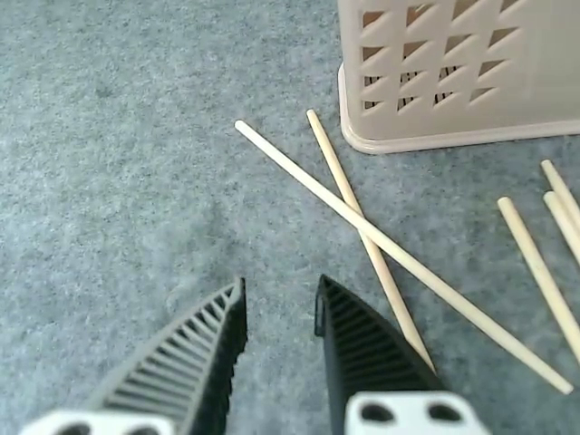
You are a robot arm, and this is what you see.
**Question:** Looking at this photo, is the spot at (256, 24) or the spot at (343, 237) farther from where the picture was taken?
**Answer:** The spot at (256, 24).

**Question:** Looking at this photo, is the spot at (212, 375) or the spot at (252, 357) farther from where the picture was taken?
**Answer:** The spot at (252, 357).

**Question:** Looking at this photo, is the spot at (255, 296) or the spot at (88, 76) farther from where the picture was taken?
**Answer:** The spot at (88, 76).

**Question:** How far from the camera would you say the spot at (211, 259) is?
**Answer:** Approx. 20.0 centimetres.

**Question:** Can you measure the spot at (343, 237) to the spot at (255, 296)?
**Answer:** Approx. 4.9 centimetres.

**Question:** Calculate the distance from the spot at (211, 259) to the spot at (88, 76).
**Answer:** Approx. 17.0 centimetres.

